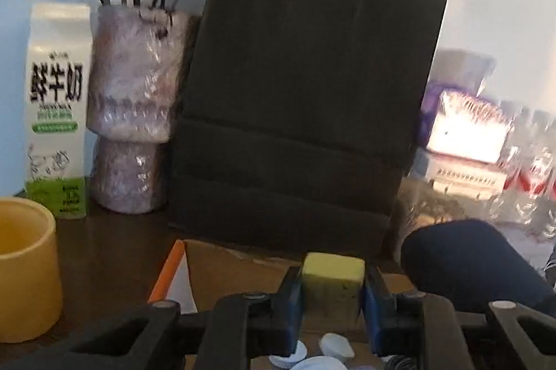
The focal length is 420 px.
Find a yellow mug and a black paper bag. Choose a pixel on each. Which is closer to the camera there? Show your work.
Yellow mug: at (3, 268), depth ≈ 20.2 cm
Black paper bag: at (310, 93), depth ≈ 43.8 cm
Compare the depths: 20.2 < 43.8
Closer: yellow mug
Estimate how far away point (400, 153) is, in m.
0.458
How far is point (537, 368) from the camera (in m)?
0.063
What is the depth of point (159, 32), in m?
0.392
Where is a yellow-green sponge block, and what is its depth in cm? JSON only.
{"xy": [331, 283], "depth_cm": 12.5}
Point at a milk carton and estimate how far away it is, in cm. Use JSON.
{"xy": [57, 109], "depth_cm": 35.9}
